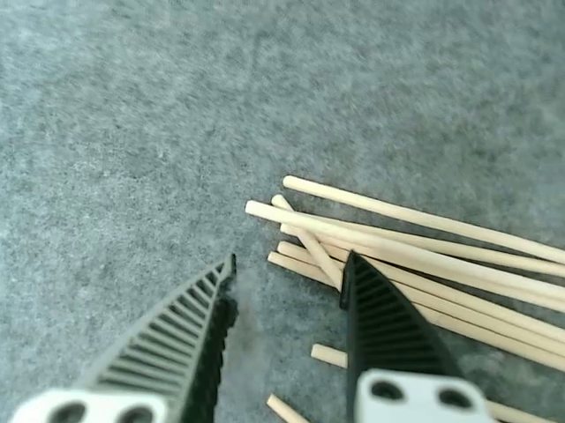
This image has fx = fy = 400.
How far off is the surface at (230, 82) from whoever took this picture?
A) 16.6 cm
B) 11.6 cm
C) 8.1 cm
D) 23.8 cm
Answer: A)
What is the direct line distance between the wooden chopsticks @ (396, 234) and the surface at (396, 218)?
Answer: 0.8 cm
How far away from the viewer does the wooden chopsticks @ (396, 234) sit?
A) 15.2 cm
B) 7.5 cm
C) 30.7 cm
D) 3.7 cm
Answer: A)
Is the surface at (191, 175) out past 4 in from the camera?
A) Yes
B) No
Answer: A)
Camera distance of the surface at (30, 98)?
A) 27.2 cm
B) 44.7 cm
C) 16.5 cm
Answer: C)
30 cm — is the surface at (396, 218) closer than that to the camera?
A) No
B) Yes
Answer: B)
